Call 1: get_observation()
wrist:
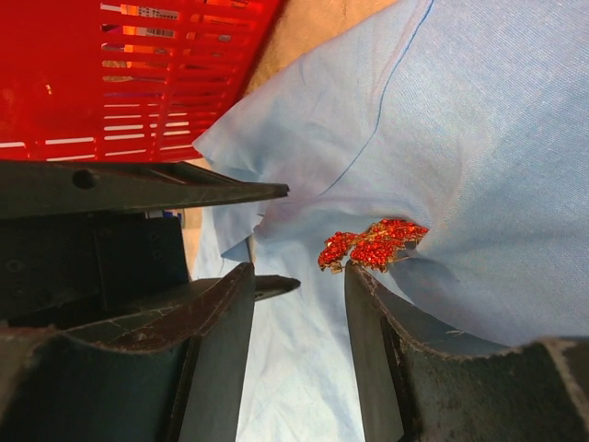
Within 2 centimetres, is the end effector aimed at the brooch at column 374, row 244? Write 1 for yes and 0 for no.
0

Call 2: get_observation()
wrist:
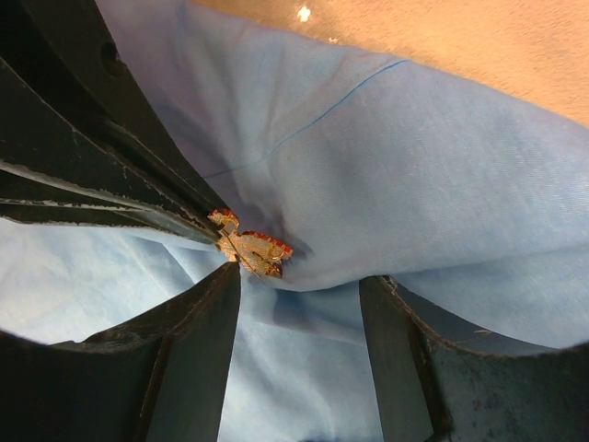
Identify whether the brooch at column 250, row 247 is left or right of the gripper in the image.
left

